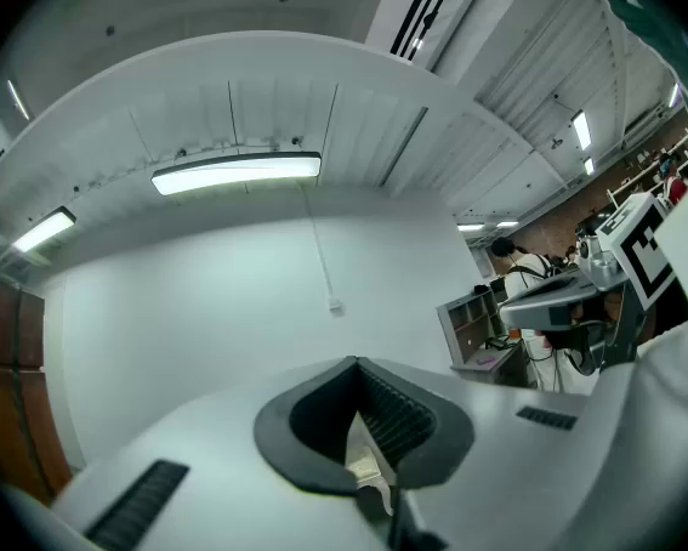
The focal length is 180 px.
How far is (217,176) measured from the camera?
0.929 meters

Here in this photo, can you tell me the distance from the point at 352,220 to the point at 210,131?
1380 millimetres

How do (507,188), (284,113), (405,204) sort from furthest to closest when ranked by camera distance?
(507,188) > (405,204) > (284,113)

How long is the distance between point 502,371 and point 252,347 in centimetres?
208.1

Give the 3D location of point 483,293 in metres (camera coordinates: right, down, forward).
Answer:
(1.595, 0.215, 1.777)

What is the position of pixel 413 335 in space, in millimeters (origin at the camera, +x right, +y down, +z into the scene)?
(609, 539, 1523)

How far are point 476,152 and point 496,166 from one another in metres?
0.699

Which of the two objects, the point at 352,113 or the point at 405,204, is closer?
the point at 352,113

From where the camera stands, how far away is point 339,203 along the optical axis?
1.756 meters

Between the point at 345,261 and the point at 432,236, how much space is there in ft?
3.814

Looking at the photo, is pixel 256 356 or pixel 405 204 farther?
pixel 405 204

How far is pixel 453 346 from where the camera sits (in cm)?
152.8

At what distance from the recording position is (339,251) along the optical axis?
5.203 feet

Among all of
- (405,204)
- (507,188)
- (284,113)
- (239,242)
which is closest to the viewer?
(284,113)

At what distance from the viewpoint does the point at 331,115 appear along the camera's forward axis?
1.086m

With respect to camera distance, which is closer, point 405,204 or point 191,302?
point 191,302

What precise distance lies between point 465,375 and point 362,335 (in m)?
1.077

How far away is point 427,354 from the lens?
1.498 m

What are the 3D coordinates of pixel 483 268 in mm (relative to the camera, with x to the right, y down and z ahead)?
(4402, -184, 4900)

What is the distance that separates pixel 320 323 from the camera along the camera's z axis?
1355 millimetres

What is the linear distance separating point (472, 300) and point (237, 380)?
2263mm

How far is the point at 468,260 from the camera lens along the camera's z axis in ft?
6.749

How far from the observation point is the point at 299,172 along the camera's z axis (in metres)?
1.131
